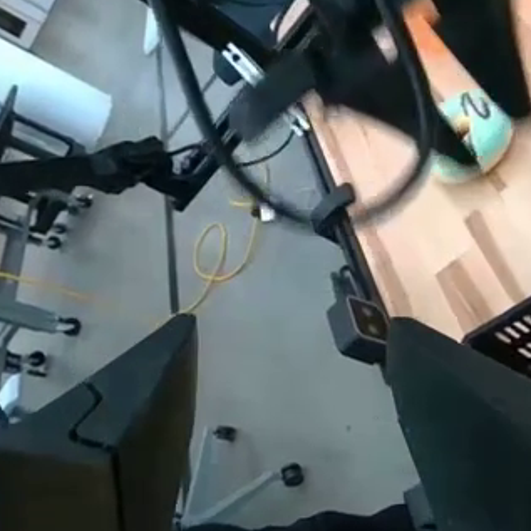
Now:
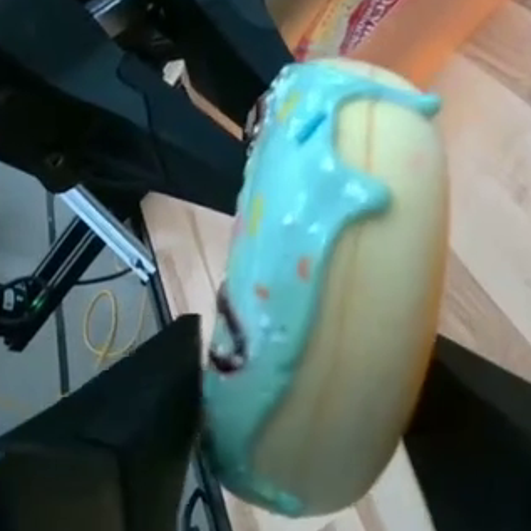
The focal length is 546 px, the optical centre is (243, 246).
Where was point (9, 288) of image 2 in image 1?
[178, 155]
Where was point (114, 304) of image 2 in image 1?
[224, 234]
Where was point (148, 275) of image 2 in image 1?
[303, 131]
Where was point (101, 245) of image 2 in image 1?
hidden
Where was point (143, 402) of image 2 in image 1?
on the gripper
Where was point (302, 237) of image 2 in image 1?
out of view
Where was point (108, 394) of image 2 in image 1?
on the gripper
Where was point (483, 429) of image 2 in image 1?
on the gripper
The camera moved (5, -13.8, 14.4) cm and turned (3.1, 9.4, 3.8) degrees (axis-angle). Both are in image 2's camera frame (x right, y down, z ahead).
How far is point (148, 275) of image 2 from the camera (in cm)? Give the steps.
Match in image 1: (303, 131)
Lens distortion: small
With the camera's turn undone = (303, 131) rotated by (-3.1, -9.4, -3.8) degrees = (206, 161)
Parallax in y = 161 - 275 = -114 px
Pixels from centre = 161 - 246 = -85 px
Depth = (focal length * move down - pixels from centre * move ahead) / parallax = (546 * (-13.8) - (-85) * 14.4) / (-114) = (-7534.8 - (-1224)) / (-114) = -6310.8 / (-114) = 55.4 cm
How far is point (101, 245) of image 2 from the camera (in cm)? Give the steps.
Match in image 1: hidden, so can't triangulate
Depth by eye ~ 65.2 cm
